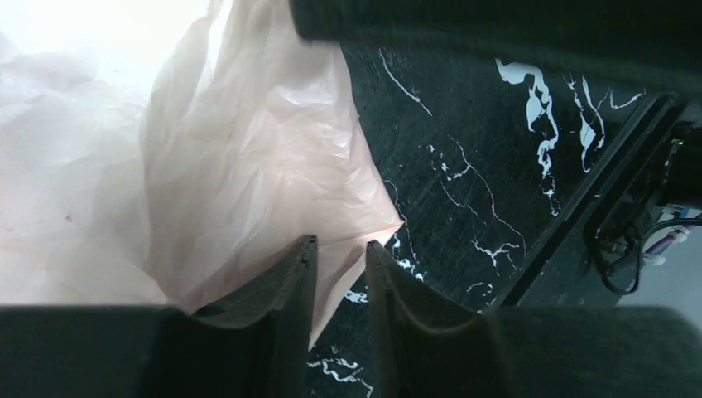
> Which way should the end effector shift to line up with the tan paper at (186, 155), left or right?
left
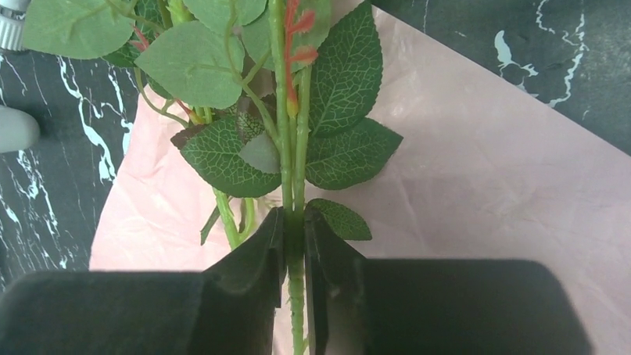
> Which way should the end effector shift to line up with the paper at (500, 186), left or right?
right
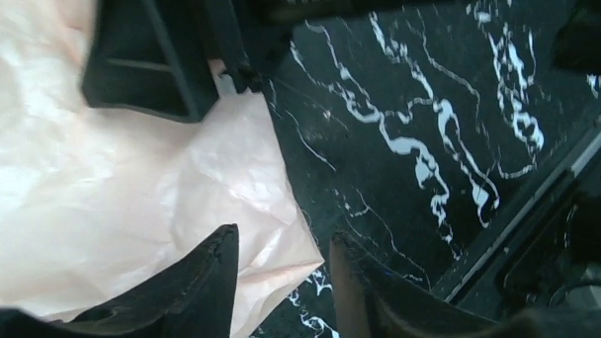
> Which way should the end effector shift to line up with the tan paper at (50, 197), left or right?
left
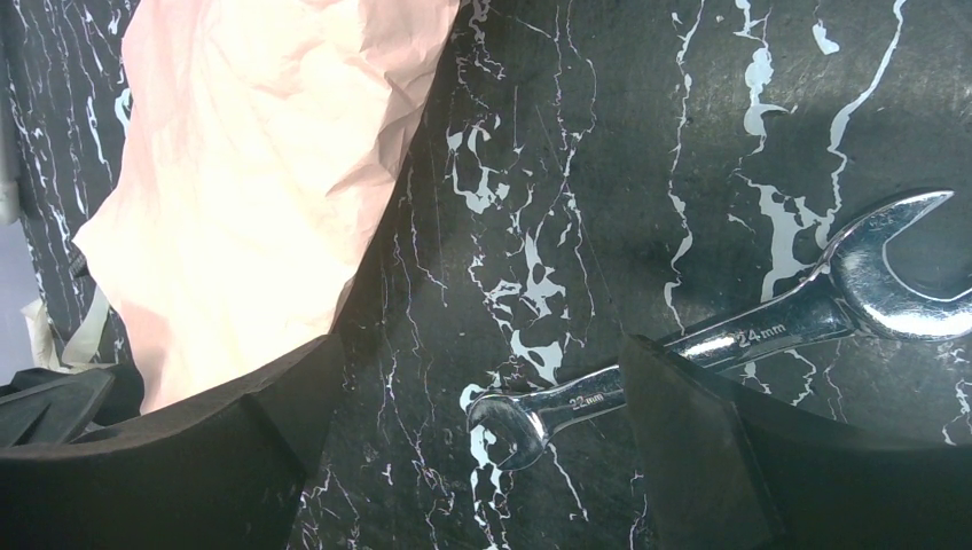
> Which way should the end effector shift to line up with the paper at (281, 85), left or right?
left
